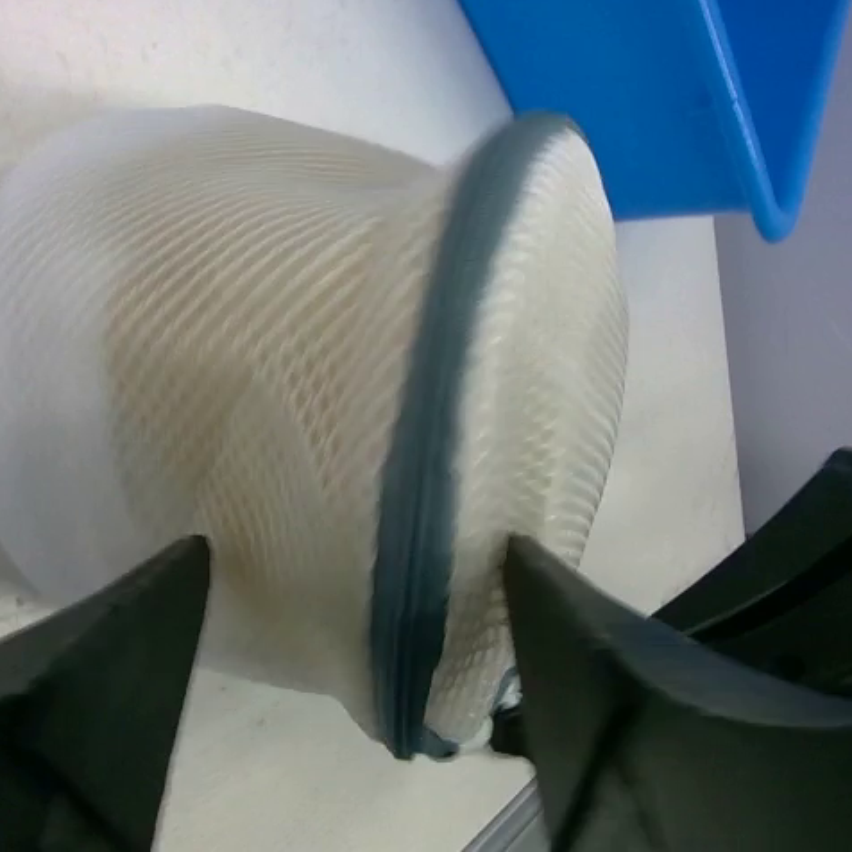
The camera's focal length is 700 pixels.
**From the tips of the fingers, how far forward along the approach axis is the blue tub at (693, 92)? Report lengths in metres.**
approximately 0.261 m

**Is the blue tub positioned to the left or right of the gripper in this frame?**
right

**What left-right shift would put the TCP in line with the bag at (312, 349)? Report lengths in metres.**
0.009 m to the left

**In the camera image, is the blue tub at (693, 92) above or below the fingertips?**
above

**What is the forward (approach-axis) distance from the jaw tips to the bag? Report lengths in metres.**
approximately 0.017 m

